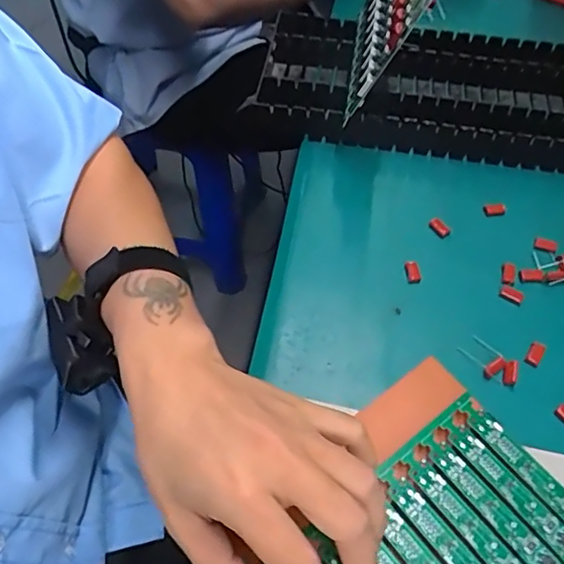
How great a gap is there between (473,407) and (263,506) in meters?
0.158

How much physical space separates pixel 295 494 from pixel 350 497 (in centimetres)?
2.6

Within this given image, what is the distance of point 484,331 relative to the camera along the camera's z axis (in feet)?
1.266

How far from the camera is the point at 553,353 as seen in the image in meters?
0.379

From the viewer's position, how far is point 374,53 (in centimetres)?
43.2

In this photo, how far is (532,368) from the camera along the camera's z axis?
0.372 meters

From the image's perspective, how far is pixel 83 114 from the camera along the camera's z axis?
0.378m

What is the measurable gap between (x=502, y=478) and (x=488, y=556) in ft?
0.141

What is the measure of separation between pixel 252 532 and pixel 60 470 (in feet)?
0.615

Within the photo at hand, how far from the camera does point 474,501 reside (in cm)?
31.4

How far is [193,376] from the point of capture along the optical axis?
297 millimetres

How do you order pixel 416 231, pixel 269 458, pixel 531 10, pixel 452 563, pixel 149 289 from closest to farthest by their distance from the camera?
pixel 269 458 → pixel 452 563 → pixel 149 289 → pixel 416 231 → pixel 531 10

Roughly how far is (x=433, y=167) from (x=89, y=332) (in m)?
0.304

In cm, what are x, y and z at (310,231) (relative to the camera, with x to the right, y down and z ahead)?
(2.3, -4.1, 44.9)

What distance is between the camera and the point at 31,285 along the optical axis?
13.33 inches

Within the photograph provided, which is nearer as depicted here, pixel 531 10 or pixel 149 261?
pixel 149 261

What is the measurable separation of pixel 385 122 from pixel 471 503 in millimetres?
293

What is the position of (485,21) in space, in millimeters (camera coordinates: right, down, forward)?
(228, -292, 628)

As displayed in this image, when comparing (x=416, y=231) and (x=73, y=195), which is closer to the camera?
(x=73, y=195)

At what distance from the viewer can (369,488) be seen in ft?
0.882

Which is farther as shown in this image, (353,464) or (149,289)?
(149,289)

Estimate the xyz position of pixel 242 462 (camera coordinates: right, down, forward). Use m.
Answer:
(-0.019, 0.084, 0.261)

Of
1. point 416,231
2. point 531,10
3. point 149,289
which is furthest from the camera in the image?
point 531,10
